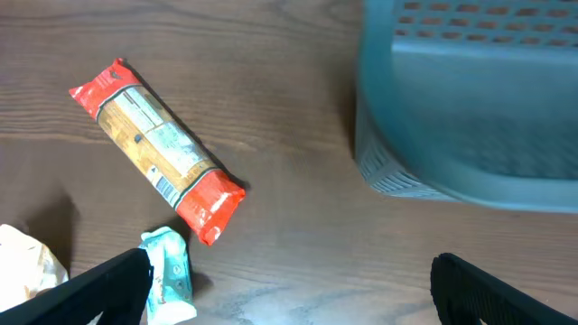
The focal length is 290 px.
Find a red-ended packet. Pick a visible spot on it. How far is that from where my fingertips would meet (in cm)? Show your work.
Where the fingertips would meet: pixel (287, 266), depth ≈ 9.5 cm
Red-ended packet: pixel (197, 189), depth ≈ 37.6 cm
Forward = object depth - fingertip depth = 37.6 - 9.5 = 28.1 cm
Right of the fingertips ≈ -11.8 cm
Down from the fingertips ≈ 0.0 cm
Straight-line distance = √(forward² + right² + down²) = √(28.1² + (-11.8)² + 0.0²) = 30.5 cm
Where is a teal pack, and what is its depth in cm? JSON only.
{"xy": [172, 310], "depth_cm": 32.7}
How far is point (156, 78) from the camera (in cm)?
46.1
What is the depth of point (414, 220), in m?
0.40
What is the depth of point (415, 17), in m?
0.38
